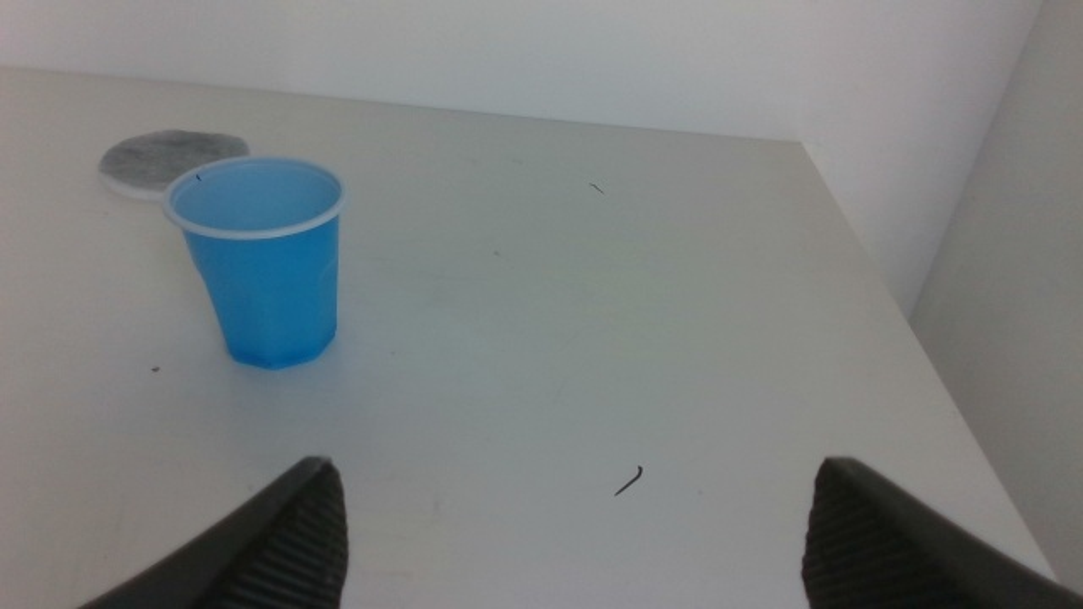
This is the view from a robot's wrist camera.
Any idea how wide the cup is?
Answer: 57 mm.
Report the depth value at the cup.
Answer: 345 mm.
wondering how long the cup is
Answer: 93 mm.
